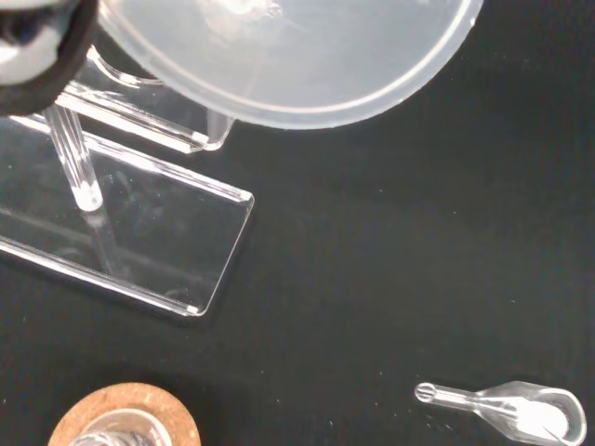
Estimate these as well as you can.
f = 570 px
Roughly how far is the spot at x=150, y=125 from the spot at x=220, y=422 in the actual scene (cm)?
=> 21.4 cm
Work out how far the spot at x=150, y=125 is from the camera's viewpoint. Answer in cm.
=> 41.5 cm
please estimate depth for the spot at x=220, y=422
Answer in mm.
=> 332 mm
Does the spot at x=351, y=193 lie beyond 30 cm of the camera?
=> Yes
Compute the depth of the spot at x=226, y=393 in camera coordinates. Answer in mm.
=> 340 mm
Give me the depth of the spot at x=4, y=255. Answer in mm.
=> 357 mm
